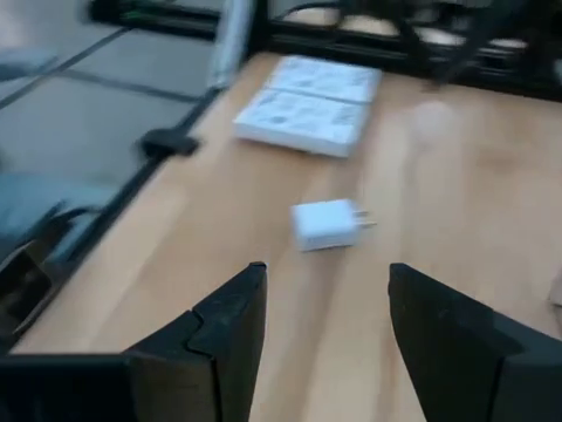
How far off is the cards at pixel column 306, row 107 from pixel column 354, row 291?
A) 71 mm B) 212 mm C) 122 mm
B
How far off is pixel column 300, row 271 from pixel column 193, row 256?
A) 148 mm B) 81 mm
B
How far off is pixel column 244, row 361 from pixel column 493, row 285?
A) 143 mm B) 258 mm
B
